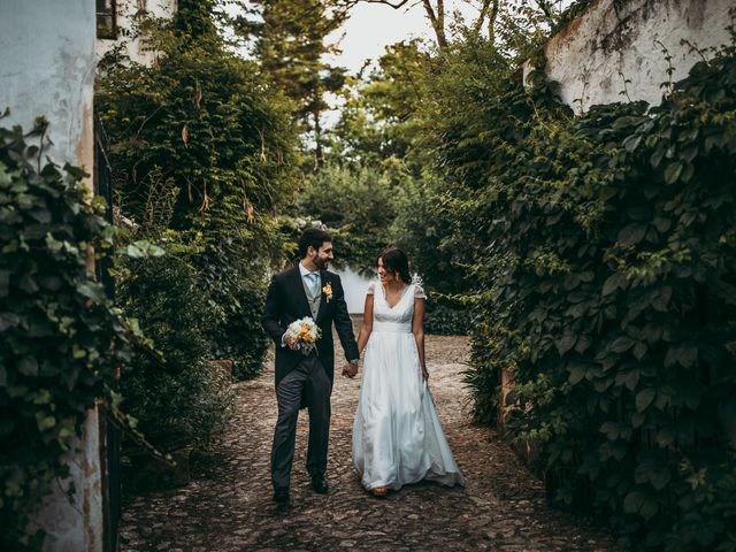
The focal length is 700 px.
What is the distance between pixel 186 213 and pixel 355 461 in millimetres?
5373

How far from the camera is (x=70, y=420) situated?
3135mm

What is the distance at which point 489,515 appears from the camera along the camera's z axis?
5438 millimetres

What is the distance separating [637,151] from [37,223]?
3.27 m

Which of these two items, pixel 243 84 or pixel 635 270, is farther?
pixel 243 84

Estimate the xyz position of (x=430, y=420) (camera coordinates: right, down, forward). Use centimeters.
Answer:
(57, 131, 642)

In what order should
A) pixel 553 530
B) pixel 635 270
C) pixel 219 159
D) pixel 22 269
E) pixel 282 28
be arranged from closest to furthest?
1. pixel 22 269
2. pixel 635 270
3. pixel 553 530
4. pixel 219 159
5. pixel 282 28

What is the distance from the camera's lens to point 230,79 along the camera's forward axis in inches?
419

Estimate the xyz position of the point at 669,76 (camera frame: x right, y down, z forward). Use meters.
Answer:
(1.80, -1.19, 4.19)

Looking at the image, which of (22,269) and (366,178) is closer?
(22,269)

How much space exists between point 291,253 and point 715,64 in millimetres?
9628

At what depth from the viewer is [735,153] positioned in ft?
11.4

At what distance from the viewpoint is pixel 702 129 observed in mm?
3719

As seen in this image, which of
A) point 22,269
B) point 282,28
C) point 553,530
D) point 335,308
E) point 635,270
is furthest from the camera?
point 282,28

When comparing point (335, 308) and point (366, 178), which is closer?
point (335, 308)

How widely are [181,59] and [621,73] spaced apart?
7.23 m

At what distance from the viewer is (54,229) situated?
3.08 meters

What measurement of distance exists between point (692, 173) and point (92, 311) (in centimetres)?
311

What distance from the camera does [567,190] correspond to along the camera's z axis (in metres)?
4.64

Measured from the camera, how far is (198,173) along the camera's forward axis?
1010cm

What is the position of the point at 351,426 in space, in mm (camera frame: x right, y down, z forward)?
(-209, 1885, 8852)

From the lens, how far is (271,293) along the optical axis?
6.15 metres

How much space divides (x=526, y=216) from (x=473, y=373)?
12.8ft
